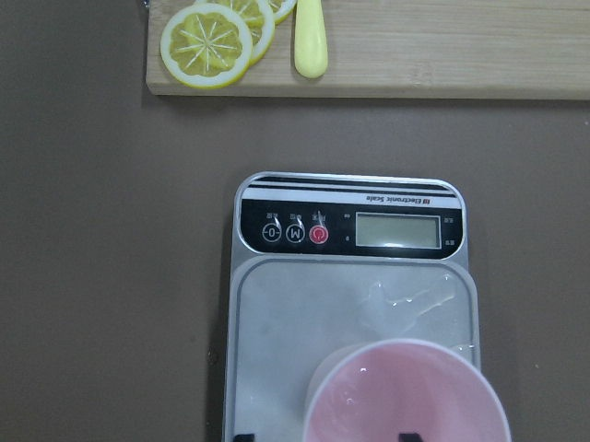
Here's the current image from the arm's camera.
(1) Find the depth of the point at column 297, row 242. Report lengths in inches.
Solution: 10.3 in.
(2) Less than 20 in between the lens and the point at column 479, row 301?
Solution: Yep.
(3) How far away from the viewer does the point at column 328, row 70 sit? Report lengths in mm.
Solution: 289 mm.
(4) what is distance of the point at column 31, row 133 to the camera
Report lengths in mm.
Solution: 283 mm.
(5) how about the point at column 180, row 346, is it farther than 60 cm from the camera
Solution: Nope.
